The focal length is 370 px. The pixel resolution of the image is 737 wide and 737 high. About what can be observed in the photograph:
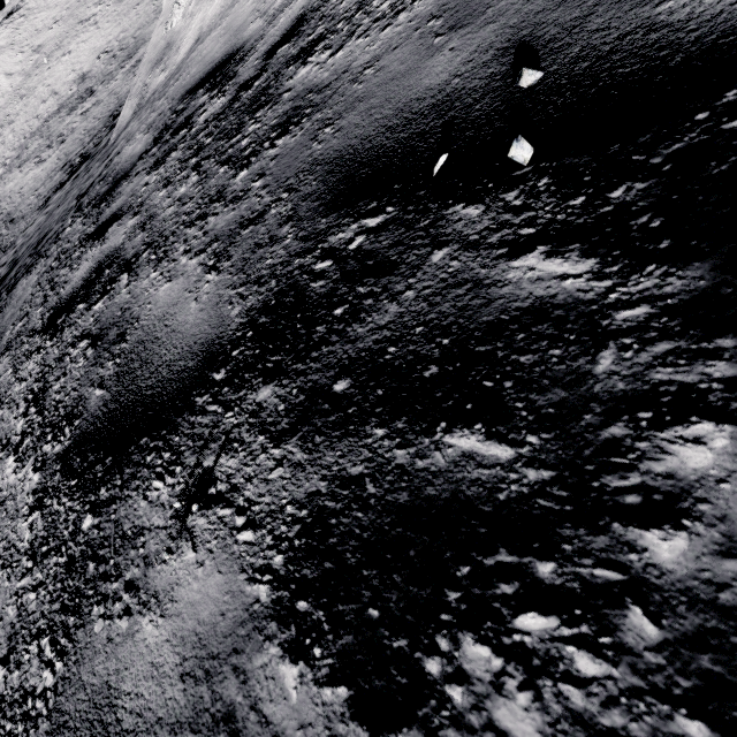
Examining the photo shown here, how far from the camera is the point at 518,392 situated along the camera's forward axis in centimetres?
70

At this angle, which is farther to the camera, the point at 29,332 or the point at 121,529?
the point at 29,332

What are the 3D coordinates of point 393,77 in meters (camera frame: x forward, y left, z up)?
(1.60, -0.11, 1.26)

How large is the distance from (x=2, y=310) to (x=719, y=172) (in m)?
7.36

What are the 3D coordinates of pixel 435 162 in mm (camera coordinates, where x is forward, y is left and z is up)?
(1117, -204, 623)

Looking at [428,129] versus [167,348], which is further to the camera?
[167,348]

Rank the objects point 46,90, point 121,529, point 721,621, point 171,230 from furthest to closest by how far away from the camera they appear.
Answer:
point 46,90, point 171,230, point 121,529, point 721,621

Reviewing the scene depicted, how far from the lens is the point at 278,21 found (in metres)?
3.12

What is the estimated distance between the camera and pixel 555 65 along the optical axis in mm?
1062

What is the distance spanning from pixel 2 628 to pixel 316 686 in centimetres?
145

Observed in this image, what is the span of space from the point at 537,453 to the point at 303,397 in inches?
23.8

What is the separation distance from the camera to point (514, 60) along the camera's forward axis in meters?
1.18

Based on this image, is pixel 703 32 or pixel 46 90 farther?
pixel 46 90

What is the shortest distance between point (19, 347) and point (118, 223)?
147 centimetres

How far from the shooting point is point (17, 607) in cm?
133

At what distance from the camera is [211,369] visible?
133cm

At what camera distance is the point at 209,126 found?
9.98 ft

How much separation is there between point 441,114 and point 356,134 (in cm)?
43

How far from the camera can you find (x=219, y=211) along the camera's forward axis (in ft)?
6.61

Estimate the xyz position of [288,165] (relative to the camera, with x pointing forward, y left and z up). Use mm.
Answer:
(1786, 388, 985)

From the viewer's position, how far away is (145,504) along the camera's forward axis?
1.18 metres

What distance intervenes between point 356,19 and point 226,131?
1137mm

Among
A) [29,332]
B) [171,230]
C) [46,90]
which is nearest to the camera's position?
[171,230]
